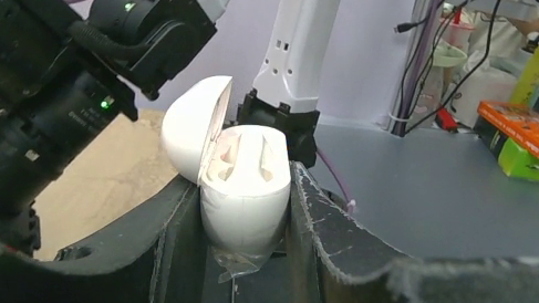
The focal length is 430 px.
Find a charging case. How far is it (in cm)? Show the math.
Position in the image: (238, 164)
Opposite edges: (196, 86), (276, 245)
Size in pixels = sqrt((276 - 196)^2 + (245 - 86)^2) = 178 px
Physical size: about 5.1 cm
Depth = focal length * physical size / size in pixels = 430 * 5.1 / 178 = 12.3 cm
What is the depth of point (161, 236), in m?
0.08
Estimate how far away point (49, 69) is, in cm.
25.7
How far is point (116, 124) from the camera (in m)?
0.69
